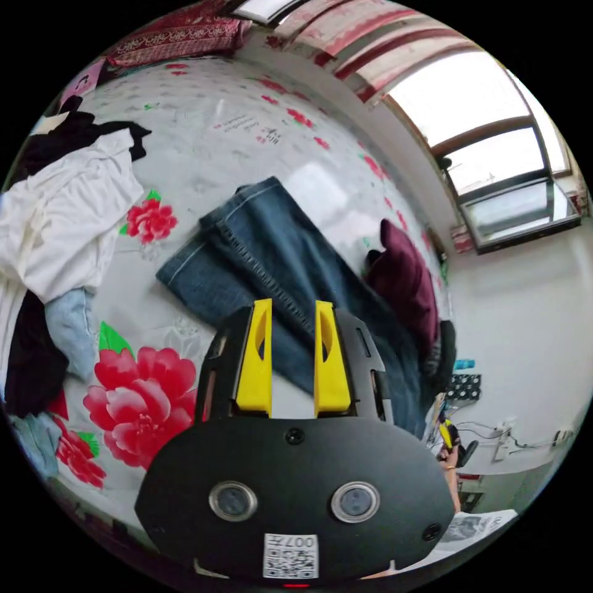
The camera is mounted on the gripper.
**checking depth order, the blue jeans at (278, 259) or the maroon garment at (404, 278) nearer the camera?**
Going with the blue jeans.

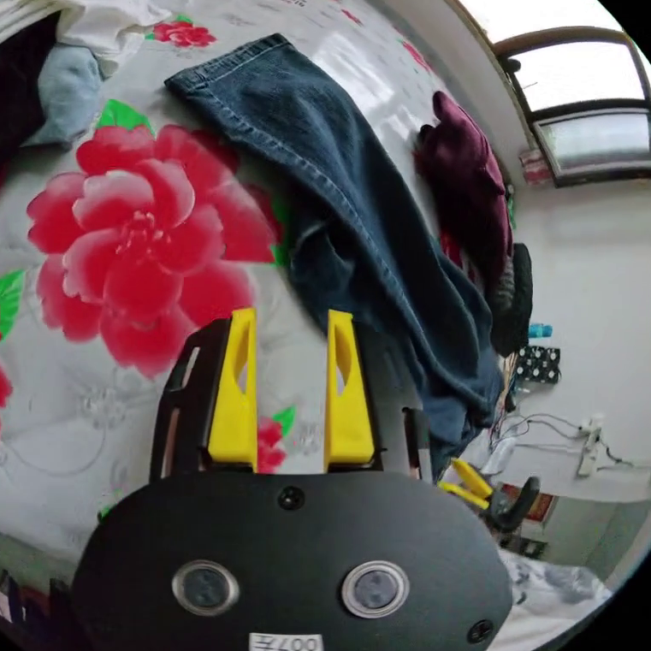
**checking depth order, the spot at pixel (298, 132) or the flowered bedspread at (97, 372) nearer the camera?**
Going with the flowered bedspread at (97, 372).

